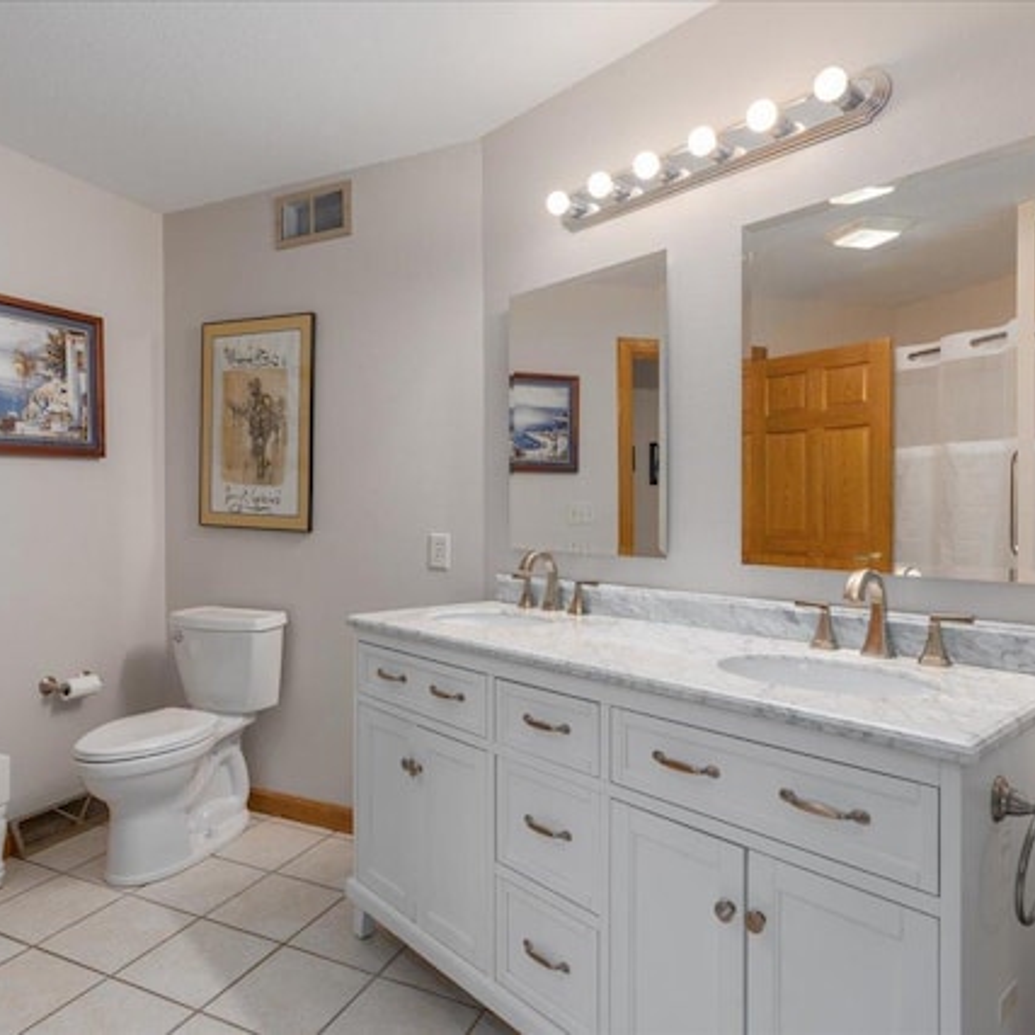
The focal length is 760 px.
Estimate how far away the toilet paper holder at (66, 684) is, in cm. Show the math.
Edge pixels: (39, 692), (103, 682)
Physical size: about 23.0 cm
Size in the image = sqrt((103 - 39)^2 + (692 - 682)^2) = 65 px
Distance = focal length * physical size / size in the image = 760 * 23.0 / 65 = 268.9 cm
